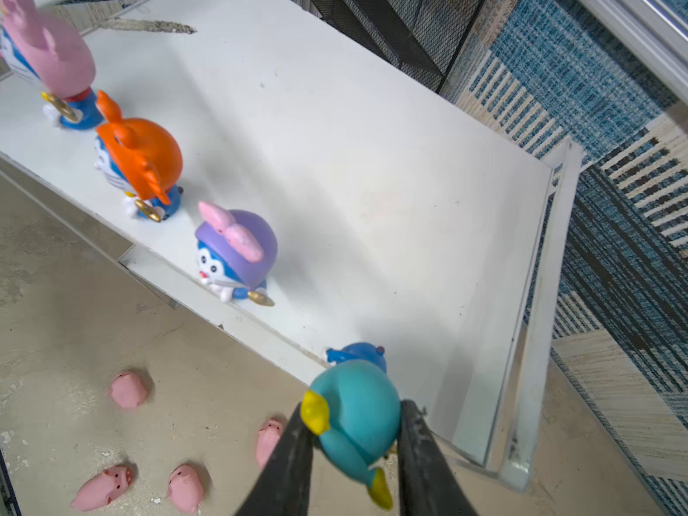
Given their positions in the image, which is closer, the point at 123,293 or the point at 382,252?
the point at 382,252

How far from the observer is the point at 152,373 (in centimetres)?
40.9

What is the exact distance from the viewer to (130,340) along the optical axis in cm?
41.8

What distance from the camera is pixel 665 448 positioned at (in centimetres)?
45.9

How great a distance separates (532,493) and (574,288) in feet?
1.009

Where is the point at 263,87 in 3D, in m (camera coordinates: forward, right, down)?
(0.186, -0.050, -0.100)

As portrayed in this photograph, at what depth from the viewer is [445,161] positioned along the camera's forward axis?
196mm

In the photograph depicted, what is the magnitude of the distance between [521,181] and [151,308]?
479mm

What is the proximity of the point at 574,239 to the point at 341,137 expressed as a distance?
17.42 inches

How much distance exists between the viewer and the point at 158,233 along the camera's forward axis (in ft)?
0.462

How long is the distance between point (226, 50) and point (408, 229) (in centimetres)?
15.8

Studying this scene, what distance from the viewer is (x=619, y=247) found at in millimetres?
396

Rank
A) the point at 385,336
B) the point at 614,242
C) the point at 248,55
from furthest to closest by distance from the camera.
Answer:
the point at 614,242, the point at 248,55, the point at 385,336

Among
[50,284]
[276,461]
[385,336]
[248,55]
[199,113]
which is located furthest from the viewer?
[50,284]

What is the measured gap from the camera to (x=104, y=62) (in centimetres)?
16.9

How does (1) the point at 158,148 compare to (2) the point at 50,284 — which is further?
(2) the point at 50,284

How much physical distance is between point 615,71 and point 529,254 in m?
0.311

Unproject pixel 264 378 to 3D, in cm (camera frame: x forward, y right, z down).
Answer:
(43.3, -11.3, 16.2)

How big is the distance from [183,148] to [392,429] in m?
0.159

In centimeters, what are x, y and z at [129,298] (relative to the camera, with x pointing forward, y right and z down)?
(43.7, -30.6, 5.4)

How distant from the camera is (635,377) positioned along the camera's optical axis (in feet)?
1.484

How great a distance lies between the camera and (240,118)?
0.570 ft

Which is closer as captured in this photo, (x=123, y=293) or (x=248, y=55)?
(x=248, y=55)
